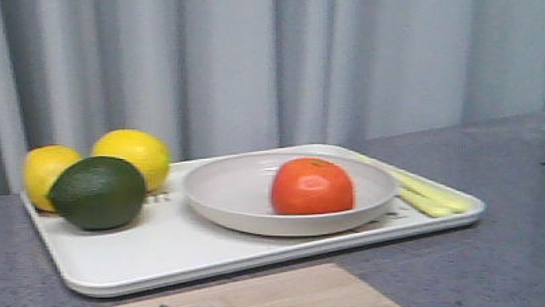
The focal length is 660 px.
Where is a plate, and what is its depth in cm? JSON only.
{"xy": [226, 190], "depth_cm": 68.5}
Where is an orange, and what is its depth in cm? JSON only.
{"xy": [310, 186], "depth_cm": 53.7}
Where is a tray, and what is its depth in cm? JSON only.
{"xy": [170, 247], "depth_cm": 55.2}
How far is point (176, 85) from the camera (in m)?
0.78
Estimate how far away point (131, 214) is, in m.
0.58
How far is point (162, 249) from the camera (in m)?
0.55
